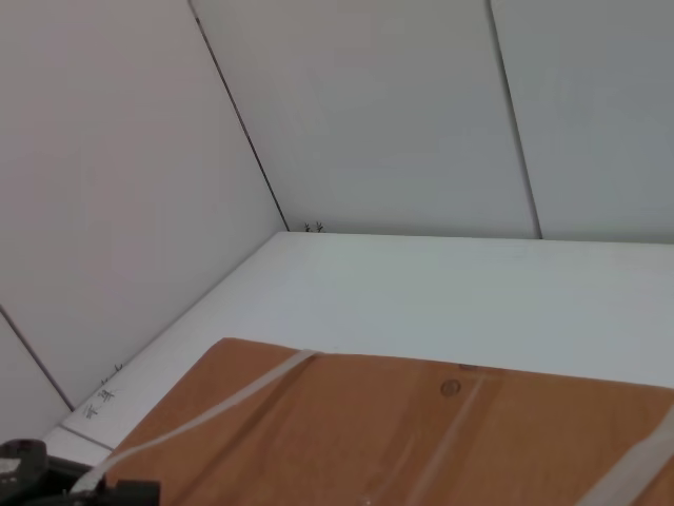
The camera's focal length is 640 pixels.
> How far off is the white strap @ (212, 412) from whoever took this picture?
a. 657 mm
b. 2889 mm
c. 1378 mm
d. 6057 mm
a. 657 mm
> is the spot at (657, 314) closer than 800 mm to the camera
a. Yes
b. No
a. Yes
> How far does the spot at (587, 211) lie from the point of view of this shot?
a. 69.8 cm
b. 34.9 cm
a. 69.8 cm
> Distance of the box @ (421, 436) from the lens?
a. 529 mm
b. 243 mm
a. 529 mm
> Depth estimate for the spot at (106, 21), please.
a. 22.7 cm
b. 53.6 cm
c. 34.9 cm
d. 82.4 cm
d. 82.4 cm
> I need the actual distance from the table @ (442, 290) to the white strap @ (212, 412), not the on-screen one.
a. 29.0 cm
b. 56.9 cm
a. 29.0 cm
